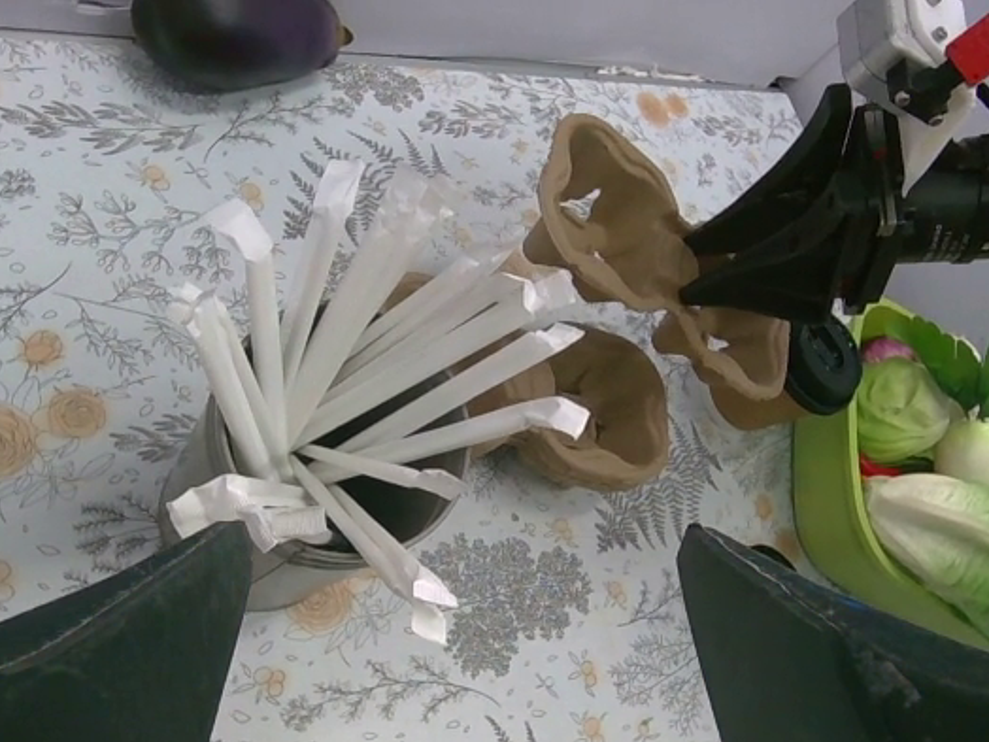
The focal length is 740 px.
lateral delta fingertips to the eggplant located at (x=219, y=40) Maybe 15.1 centimetres left.
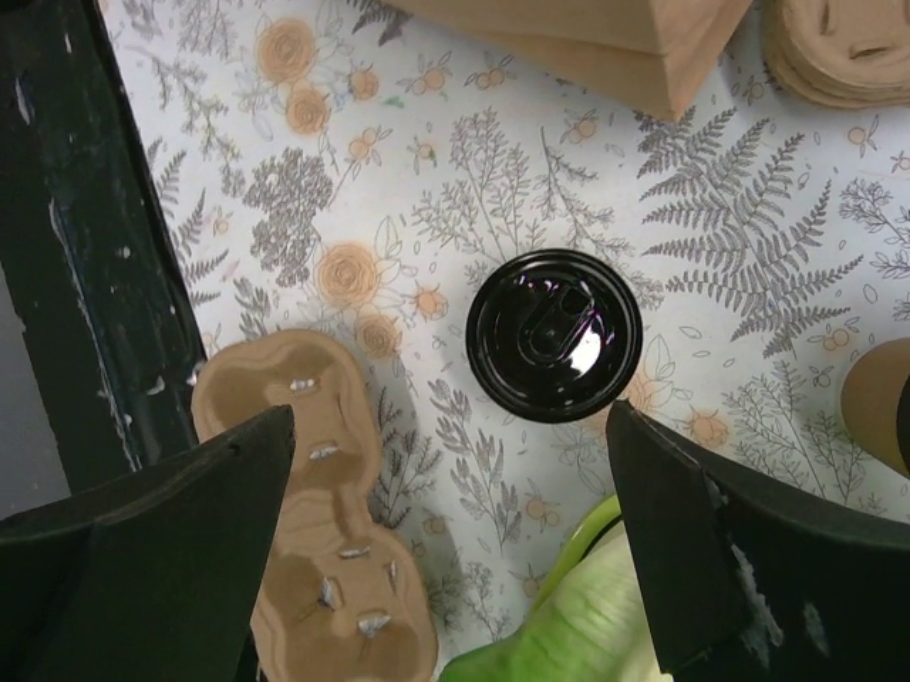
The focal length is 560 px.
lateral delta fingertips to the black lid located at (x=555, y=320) Maybe 5.4 centimetres right.
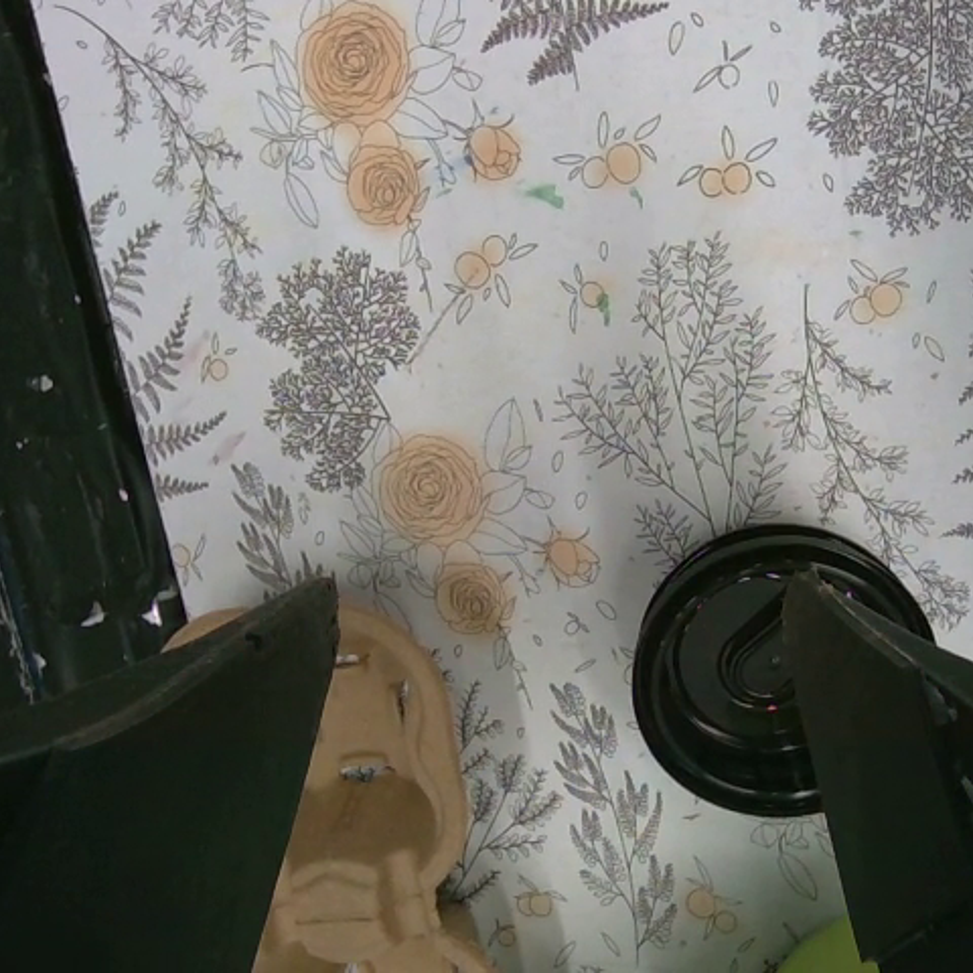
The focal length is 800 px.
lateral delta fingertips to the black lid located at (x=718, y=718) Maybe 5.0 centimetres right.
